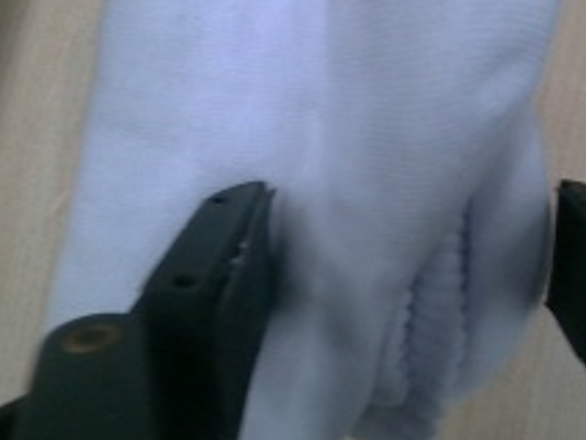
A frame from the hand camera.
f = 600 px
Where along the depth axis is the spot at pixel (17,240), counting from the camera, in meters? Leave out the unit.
0.133

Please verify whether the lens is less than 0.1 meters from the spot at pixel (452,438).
no

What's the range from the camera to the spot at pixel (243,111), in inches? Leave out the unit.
4.1

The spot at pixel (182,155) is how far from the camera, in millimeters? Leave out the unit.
106

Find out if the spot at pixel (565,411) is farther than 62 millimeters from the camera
yes

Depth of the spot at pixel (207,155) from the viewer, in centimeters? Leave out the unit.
10.6

